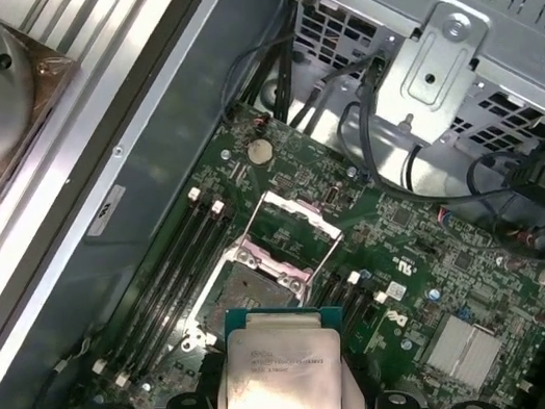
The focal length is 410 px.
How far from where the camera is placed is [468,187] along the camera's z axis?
343 millimetres

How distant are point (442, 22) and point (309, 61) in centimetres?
12.2

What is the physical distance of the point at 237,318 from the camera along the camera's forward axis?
158mm

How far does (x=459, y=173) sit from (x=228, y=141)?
0.630 feet

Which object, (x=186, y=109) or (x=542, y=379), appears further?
(x=542, y=379)

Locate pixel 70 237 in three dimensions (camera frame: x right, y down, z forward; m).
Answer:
(-0.088, 0.014, 0.176)

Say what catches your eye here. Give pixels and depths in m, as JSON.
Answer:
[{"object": "cpu cover", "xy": [312, 216], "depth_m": 0.278}]

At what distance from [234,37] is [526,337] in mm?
310

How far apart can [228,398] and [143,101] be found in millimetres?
128

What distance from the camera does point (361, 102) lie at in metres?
0.266

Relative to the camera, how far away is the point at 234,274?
0.319 meters

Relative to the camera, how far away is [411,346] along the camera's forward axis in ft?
1.043

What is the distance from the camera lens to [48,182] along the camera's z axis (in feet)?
1.154

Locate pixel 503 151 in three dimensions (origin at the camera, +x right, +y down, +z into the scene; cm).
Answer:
(17.9, -4.1, 32.3)

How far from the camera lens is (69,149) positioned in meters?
0.354

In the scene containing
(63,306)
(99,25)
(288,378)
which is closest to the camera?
(288,378)

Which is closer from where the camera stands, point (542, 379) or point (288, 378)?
point (288, 378)

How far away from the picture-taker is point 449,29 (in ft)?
0.838
